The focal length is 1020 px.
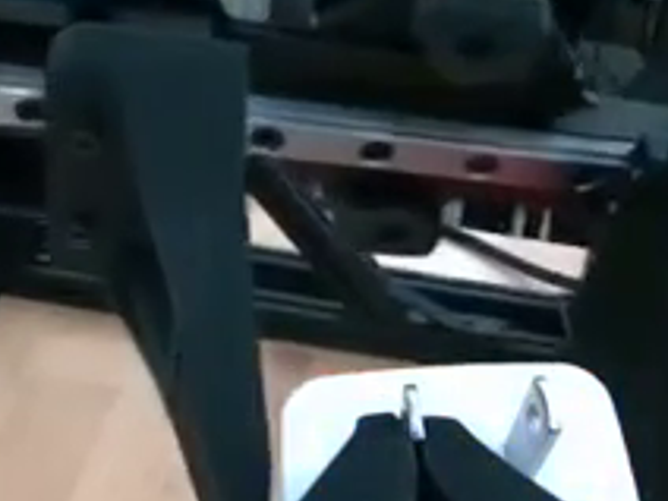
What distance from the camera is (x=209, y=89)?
0.16 metres

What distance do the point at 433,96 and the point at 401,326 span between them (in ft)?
1.25

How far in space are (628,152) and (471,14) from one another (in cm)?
4.0

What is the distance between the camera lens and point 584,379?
120mm

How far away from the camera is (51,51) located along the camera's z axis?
0.523ft

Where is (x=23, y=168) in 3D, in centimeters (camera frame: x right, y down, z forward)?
(-5.9, -1.5, 19.2)

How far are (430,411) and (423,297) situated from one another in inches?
18.48

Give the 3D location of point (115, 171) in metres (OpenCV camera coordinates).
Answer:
(-0.034, -0.012, 0.159)

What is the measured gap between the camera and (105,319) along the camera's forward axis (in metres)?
0.56

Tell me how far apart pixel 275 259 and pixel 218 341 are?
1.521 ft

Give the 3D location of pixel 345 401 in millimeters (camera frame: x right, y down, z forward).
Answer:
(1, 18, 118)

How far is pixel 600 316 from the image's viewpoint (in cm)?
19.1

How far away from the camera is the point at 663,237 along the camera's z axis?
0.570 ft

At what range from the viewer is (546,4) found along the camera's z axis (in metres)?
0.18

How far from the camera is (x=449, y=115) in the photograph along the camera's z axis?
0.19 m

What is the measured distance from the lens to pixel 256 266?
1.986ft
